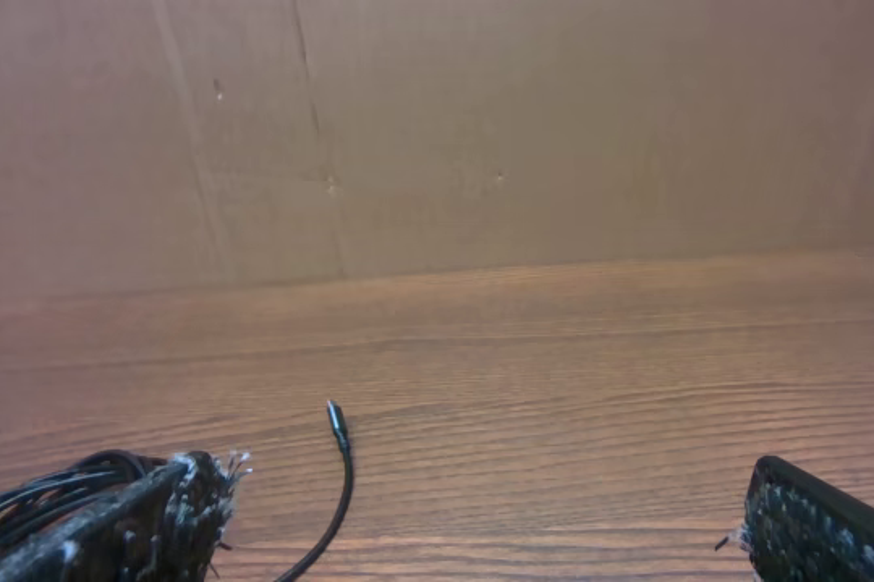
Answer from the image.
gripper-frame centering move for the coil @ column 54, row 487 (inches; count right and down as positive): [-10.9, 7.0]
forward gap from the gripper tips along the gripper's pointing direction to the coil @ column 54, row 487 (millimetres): 170
